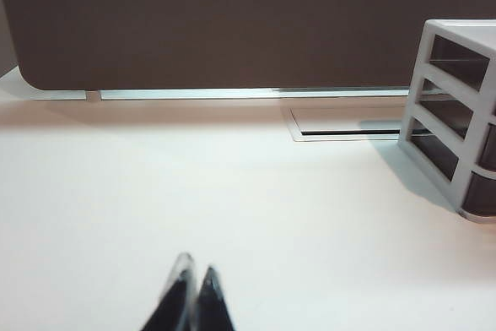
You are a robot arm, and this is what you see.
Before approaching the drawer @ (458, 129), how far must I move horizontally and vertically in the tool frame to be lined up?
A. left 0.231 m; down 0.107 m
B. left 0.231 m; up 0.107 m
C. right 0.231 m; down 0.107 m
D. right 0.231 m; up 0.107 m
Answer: C
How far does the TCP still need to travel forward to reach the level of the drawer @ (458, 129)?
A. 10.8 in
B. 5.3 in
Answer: A
